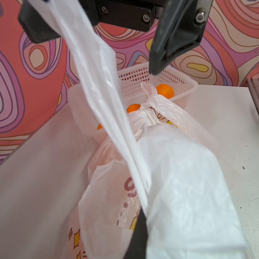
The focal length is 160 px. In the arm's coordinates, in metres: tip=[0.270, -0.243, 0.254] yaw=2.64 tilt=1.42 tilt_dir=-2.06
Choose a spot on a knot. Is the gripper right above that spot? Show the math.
Knot: at (146, 116)
Where the gripper would land: (151, 205)
Offset right in the picture ≈ -0.015 m
Offset up in the picture ≈ 0.198 m
Picture right, in the arm's axes = (cos(yaw), sin(yaw)) = (cos(2.64), sin(2.64)) = (-0.877, 0.481)
Picture up, in the arm's axes = (-sin(yaw), cos(yaw)) = (-0.481, -0.877)
Move = offset right × picture right + offset up × picture up = -0.015 × (-0.877, 0.481) + 0.198 × (-0.481, -0.877) = (-0.082, -0.181) m
New position = tip + move = (0.270, -0.243) + (-0.082, -0.181) = (0.188, -0.424) m
Distance to move = √((-0.082)² + (-0.181)²) = 0.199 m
Lined up (within 0.02 m)? 0.199 ≥ 0.02, so no
